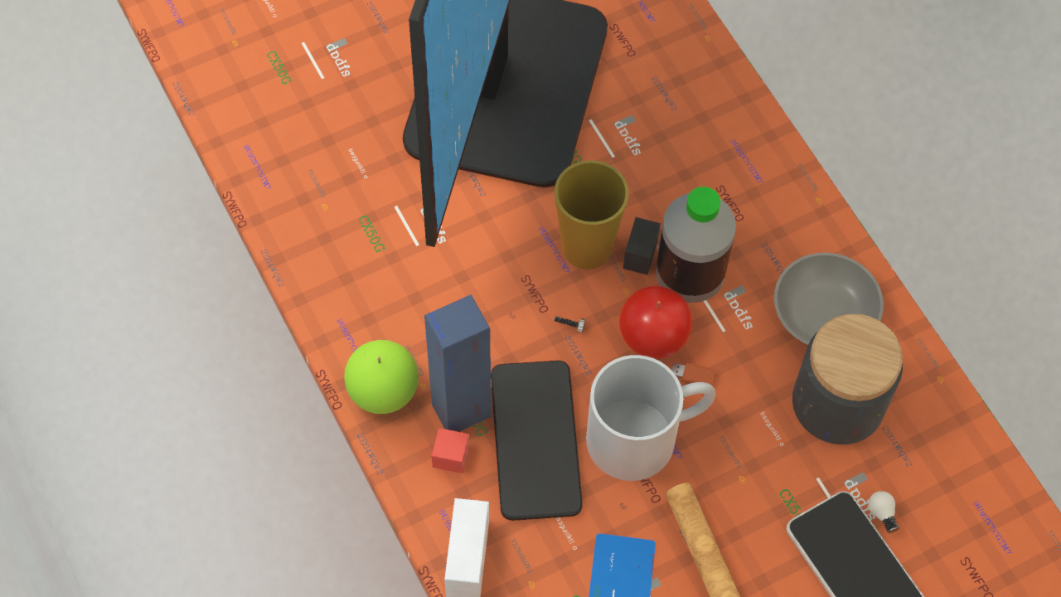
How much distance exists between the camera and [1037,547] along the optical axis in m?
1.70

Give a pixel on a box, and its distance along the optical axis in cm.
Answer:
(459,364), 161.9 cm

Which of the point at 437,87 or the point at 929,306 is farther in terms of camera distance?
the point at 929,306

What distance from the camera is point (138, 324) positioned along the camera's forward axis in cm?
248.6

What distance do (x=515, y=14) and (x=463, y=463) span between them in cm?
49.9

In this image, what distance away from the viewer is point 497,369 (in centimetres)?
176.8

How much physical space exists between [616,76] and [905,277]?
0.76 metres

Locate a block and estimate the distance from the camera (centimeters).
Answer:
[641,245], 179.9 centimeters

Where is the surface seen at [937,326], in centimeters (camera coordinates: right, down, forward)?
(53.8, 3.7, 250.0)

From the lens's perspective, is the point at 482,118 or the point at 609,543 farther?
the point at 482,118

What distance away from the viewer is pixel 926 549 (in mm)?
1702

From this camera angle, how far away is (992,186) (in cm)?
259.7

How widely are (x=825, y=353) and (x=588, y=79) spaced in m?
0.42

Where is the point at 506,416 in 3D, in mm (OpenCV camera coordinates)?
(-23, 109, 1746)

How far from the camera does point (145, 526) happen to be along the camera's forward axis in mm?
2360

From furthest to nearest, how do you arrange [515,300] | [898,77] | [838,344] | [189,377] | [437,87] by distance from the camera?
[898,77]
[189,377]
[515,300]
[838,344]
[437,87]

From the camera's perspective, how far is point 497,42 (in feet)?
6.01

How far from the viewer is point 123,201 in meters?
2.57

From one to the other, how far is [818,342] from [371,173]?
0.49 meters
